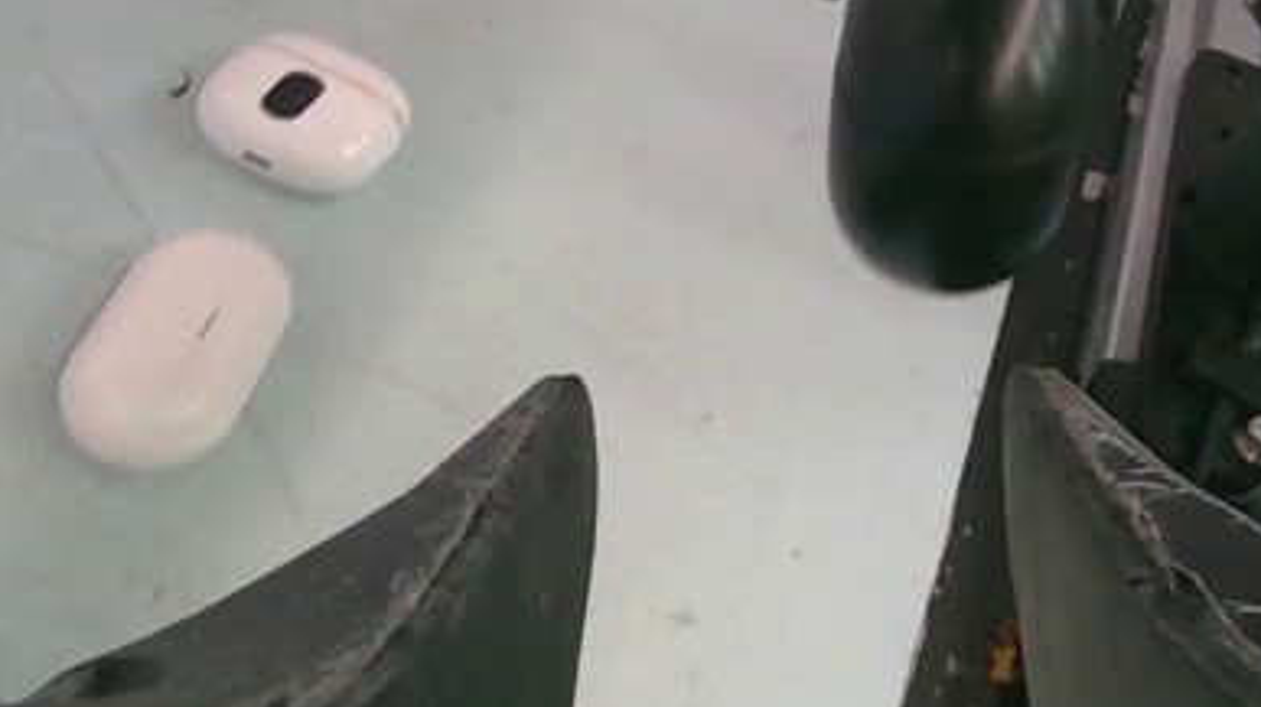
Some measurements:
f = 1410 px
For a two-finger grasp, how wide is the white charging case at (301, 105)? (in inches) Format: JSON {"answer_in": 2.1}
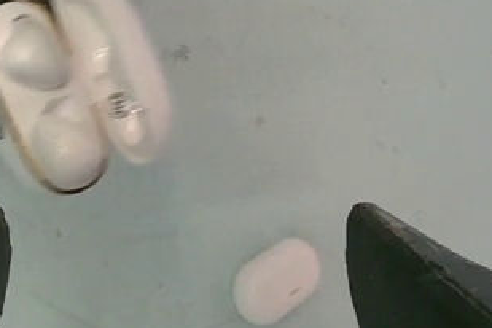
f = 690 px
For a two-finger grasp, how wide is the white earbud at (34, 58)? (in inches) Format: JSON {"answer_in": 0.6}
